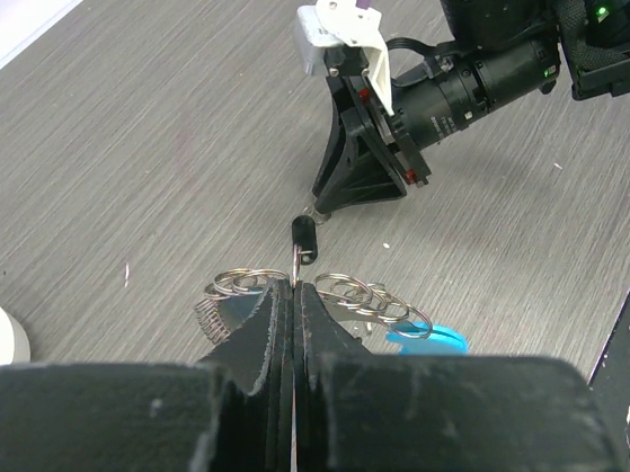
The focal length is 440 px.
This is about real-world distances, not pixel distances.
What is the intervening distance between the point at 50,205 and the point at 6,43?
0.26 m

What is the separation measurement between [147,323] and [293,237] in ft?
0.49

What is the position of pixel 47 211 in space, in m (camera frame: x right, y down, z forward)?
(-0.268, -0.025, 0.433)

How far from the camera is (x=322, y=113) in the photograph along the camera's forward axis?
46.7 centimetres

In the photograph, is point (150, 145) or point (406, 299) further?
point (150, 145)

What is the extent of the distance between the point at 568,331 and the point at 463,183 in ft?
0.51

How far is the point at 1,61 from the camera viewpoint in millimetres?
526

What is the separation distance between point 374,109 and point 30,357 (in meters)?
0.35

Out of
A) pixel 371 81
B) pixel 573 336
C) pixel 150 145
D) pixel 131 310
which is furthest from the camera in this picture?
pixel 150 145

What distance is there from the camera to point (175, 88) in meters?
0.49

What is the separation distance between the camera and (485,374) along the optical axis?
1.34 inches

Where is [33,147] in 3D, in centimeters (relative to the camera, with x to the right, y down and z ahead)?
(-30.6, -9.7, 46.7)

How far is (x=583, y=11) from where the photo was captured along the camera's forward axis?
0.25 meters

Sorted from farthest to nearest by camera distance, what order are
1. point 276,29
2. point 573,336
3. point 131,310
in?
point 276,29 → point 131,310 → point 573,336

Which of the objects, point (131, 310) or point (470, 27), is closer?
point (470, 27)

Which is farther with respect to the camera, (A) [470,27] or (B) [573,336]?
(B) [573,336]

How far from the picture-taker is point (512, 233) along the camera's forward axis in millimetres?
400

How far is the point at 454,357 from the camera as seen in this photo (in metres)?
0.04

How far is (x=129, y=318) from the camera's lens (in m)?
0.38

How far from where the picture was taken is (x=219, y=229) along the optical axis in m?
0.42

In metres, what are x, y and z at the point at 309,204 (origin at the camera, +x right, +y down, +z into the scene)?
(-0.006, -0.030, 0.422)

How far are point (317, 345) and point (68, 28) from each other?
24.27 inches

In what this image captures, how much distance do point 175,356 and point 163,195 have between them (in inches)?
6.28
